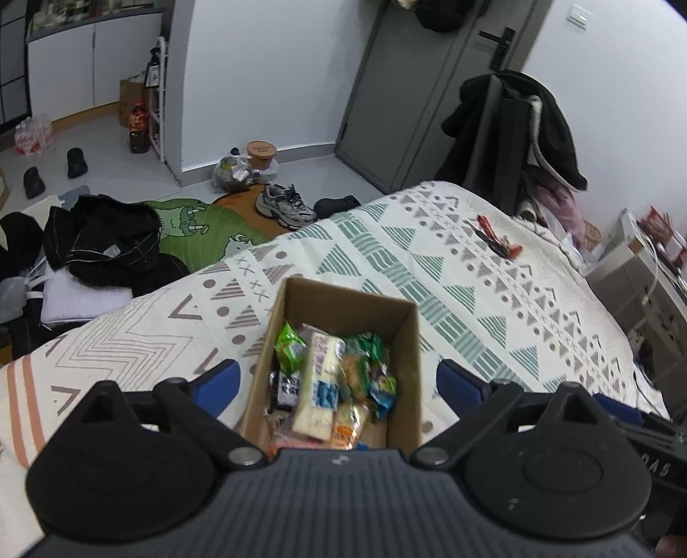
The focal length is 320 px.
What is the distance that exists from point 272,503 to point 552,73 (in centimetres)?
139.0

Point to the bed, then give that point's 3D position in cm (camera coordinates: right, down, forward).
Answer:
(472, 275), at (25.9, -2.1, 58.6)

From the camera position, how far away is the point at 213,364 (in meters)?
0.354

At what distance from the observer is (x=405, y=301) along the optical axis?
0.355 m

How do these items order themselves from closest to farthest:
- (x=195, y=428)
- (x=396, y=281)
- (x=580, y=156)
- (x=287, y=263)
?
(x=195, y=428), (x=287, y=263), (x=396, y=281), (x=580, y=156)

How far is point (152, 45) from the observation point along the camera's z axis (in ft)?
4.713

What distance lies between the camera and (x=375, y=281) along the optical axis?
51.4cm

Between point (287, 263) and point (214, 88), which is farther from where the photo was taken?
point (214, 88)

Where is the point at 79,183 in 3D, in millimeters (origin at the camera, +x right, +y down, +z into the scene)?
(-1247, -493, 1093)

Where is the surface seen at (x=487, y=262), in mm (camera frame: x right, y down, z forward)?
(312, -49, 626)

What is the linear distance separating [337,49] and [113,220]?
124.8 centimetres

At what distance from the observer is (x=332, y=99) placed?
58.38 inches

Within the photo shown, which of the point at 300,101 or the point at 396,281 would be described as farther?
the point at 300,101

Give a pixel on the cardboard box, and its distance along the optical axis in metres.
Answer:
(408, 344), 0.350 metres

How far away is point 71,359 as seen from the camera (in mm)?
284

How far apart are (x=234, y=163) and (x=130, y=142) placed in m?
0.699

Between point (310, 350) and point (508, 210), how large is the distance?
2.341 feet

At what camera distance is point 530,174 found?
35.27 inches

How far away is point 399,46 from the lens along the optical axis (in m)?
1.204
